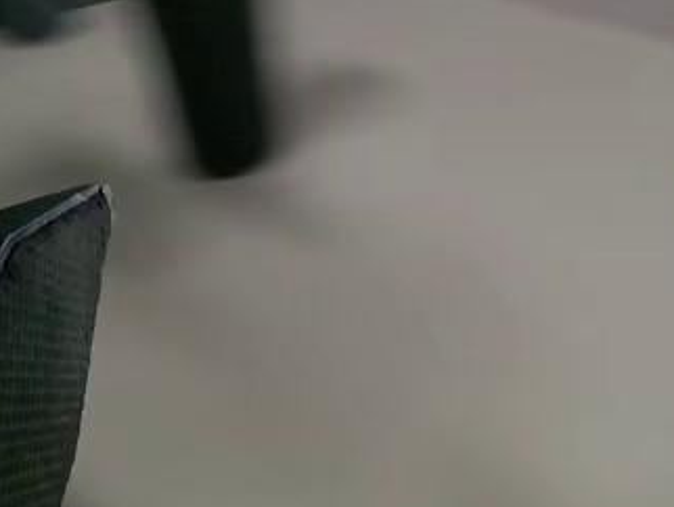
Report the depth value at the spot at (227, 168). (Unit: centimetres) Approximately 42.7 cm.
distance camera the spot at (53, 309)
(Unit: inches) Approximately 3.2 in.
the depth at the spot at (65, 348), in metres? Approximately 0.085 m.
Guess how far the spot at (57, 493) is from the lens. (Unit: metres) Approximately 0.082 m.
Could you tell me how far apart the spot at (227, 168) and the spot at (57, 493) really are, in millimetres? Approximately 353 mm.
